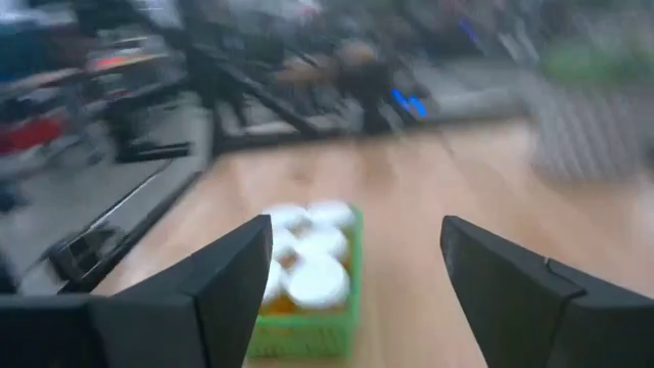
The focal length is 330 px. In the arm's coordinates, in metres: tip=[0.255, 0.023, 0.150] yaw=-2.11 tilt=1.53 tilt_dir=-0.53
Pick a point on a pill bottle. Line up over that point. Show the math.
Pill bottle: pixel (276, 303)
Where the gripper would land: below the image
Gap right in the image ≈ -0.066 m
Gap up in the image ≈ 0.089 m
Image right, in the arm's axes = (cos(yaw), sin(yaw)) = (cos(-2.11), sin(-2.11)) = (-0.513, -0.858)
Image up, in the arm's axes = (-sin(yaw), cos(yaw)) = (0.858, -0.513)
Move = gap right · image right + gap up · image up = -0.066 · (-0.513, -0.858) + 0.089 · (0.858, -0.513) = (0.110, 0.011) m
Goal = tip + move = (0.255, 0.023) + (0.110, 0.011) = (0.365, 0.034) m
Distance to move = √(0.110² + 0.011²) = 0.111 m
Lined up before moving (within 0.02 m)? 0.111 ≥ 0.02, so no
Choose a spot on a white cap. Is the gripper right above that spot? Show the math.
White cap: pixel (319, 279)
Where the gripper would land: below the image
Gap right in the image ≈ -0.034 m
Gap up in the image ≈ 0.098 m
Image right, in the arm's axes = (cos(yaw), sin(yaw)) = (cos(-2.11), sin(-2.11)) = (-0.513, -0.858)
Image up, in the arm's axes = (-sin(yaw), cos(yaw)) = (0.858, -0.513)
Move = gap right · image right + gap up · image up = -0.034 · (-0.513, -0.858) + 0.098 · (0.858, -0.513) = (0.102, -0.021) m
Goal = tip + move = (0.255, 0.023) + (0.102, -0.021) = (0.357, 0.002) m
Distance to move = √(0.102² + (-0.021)²) = 0.104 m
Lined up (within 0.02 m)? 0.104 ≥ 0.02, so no
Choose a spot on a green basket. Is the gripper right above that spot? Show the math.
Green basket: pixel (289, 336)
Where the gripper would land: below the image
Gap right in the image ≈ -0.062 m
Gap up in the image ≈ 0.083 m
Image right, in the arm's axes = (cos(yaw), sin(yaw)) = (cos(-2.11), sin(-2.11)) = (-0.513, -0.858)
Image up, in the arm's axes = (-sin(yaw), cos(yaw)) = (0.858, -0.513)
Move = gap right · image right + gap up · image up = -0.062 · (-0.513, -0.858) + 0.083 · (0.858, -0.513) = (0.103, 0.011) m
Goal = tip + move = (0.255, 0.023) + (0.103, 0.011) = (0.358, 0.034) m
Distance to move = √(0.103² + 0.011²) = 0.104 m
Lined up (within 0.02 m)? 0.104 ≥ 0.02, so no
